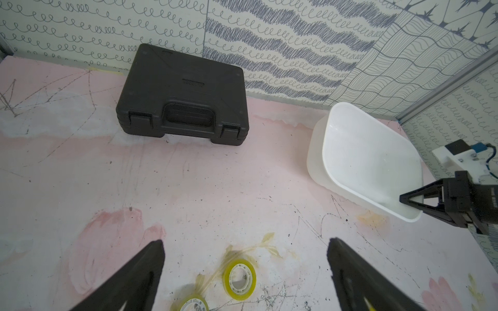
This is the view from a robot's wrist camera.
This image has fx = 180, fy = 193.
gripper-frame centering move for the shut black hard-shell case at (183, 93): Left by 12.0cm, up by 2.9cm
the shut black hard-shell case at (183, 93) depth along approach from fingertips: 28.2cm
